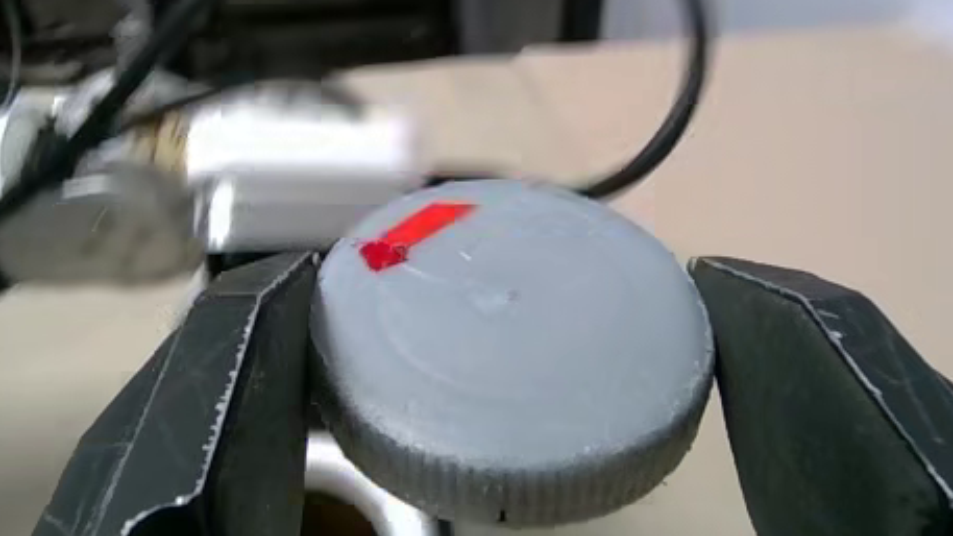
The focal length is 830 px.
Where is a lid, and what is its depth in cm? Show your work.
Pixel: (507, 349)
Edges: (313, 353), (714, 353)
Size in the image = 714 - 313 = 401 px
Physical size ~ 4.5 cm
Distance = focal length * physical size / size in the image = 830 * 4.5 / 401 = 9.3 cm
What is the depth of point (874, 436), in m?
0.07
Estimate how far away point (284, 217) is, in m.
0.21
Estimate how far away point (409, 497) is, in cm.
8.4
